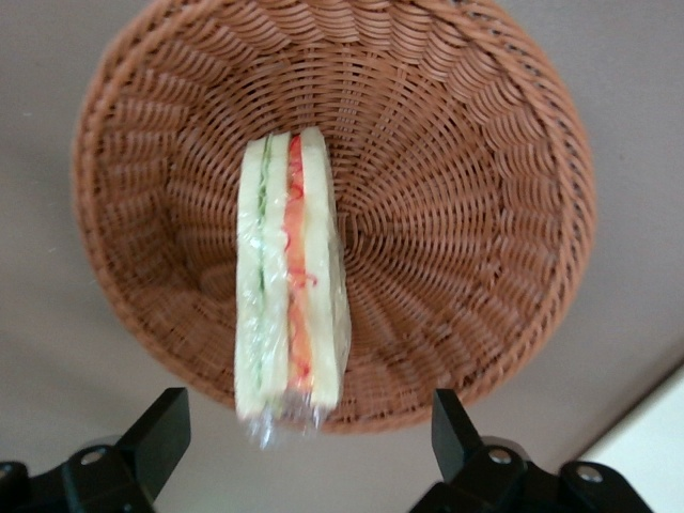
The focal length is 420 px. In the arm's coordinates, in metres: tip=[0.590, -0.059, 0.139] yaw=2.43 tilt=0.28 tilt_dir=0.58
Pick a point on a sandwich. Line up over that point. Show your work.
Sandwich: pixel (288, 289)
Going straight down, the gripper lands at: (326, 330)
Error right in the image ≈ -0.019 m
Error up in the image ≈ 0.018 m
Image right, in the arm's axes = (cos(yaw), sin(yaw)) = (cos(2.43), sin(2.43)) = (-0.757, 0.653)
Image up, in the arm's axes = (-sin(yaw), cos(yaw)) = (-0.653, -0.757)
Move = error right × image right + error up × image up = -0.019 × (-0.757, 0.653) + 0.018 × (-0.653, -0.757) = (0.003, -0.026) m
Goal = tip + move = (0.590, -0.059) + (0.003, -0.026) = (0.593, -0.085) m
Distance to move = √(0.003² + (-0.026)²) = 0.026 m
Lined up already (within 0.02 m)? 0.026 ≥ 0.02, so no
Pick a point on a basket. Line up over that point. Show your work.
Basket: pixel (460, 192)
Going straight down, the gripper lands at: (326, 330)
Error right in the image ≈ 0.077 m
Error up in the image ≈ 0.044 m
Image right, in the arm's axes = (cos(yaw), sin(yaw)) = (cos(2.43), sin(2.43)) = (-0.757, 0.653)
Image up, in the arm's axes = (-sin(yaw), cos(yaw)) = (-0.653, -0.757)
Move = error right × image right + error up × image up = 0.077 × (-0.757, 0.653) + 0.044 × (-0.653, -0.757) = (-0.087, 0.017) m
Goal = tip + move = (0.590, -0.059) + (-0.087, 0.017) = (0.503, -0.042) m
Distance to move = √((-0.087)² + 0.017²) = 0.089 m
Lined up already (within 0.02 m)? 0.089 ≥ 0.02, so no
